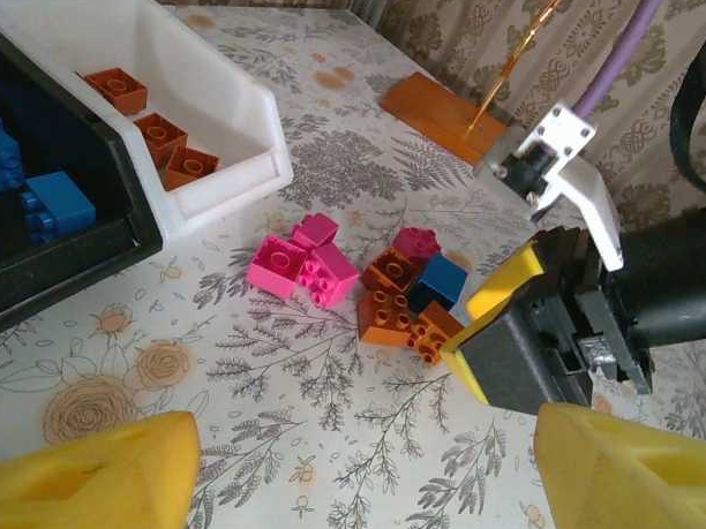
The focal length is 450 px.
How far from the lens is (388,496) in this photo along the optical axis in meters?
0.25

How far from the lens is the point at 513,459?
11.52 inches

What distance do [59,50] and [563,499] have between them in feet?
1.29

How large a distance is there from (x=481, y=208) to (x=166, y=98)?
1.058 feet

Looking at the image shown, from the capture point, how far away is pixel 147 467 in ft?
0.24

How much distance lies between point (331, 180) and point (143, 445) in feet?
1.17

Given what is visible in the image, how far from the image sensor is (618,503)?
65 mm

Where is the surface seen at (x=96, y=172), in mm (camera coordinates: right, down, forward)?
(-143, -51, 250)

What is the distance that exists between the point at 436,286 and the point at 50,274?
9.25 inches

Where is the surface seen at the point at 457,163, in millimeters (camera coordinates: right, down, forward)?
(123, -120, 529)

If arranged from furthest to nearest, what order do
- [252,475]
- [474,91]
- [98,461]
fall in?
[474,91] > [252,475] > [98,461]

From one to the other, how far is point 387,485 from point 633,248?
0.18m

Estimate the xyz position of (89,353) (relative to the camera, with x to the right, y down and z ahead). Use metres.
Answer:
(-0.140, 0.047, 0.238)

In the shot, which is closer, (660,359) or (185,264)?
(185,264)

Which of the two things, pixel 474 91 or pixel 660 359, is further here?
pixel 474 91

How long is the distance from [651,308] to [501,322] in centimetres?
6.4

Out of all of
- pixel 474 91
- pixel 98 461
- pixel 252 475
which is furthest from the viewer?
pixel 474 91

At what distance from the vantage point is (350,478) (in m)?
0.25

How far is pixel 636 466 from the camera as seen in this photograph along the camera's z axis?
0.06m

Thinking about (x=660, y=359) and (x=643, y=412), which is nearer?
(x=643, y=412)

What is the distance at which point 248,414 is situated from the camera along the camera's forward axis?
249 millimetres

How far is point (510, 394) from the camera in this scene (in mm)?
216

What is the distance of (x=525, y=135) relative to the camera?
19.6 centimetres
